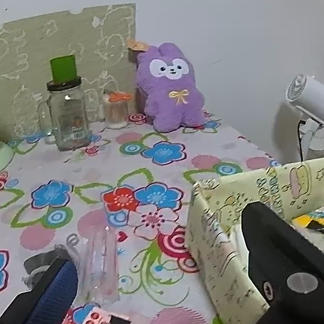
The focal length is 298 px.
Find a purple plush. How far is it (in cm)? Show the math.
Pixel: (169, 93)
Endpoints: (145, 94), (195, 80)
Span in pixels = sqrt((195 - 145)**2 + (94 - 80)**2) = 52 px
Real span ~ 11.5 cm
Depth = focal length * real span / span in pixels = 298 * 11.5 / 52 = 65.9 cm
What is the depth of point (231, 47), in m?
0.752
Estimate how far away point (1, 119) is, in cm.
60.1
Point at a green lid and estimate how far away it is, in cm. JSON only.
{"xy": [63, 69], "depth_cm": 50.1}
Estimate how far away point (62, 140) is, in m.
0.556
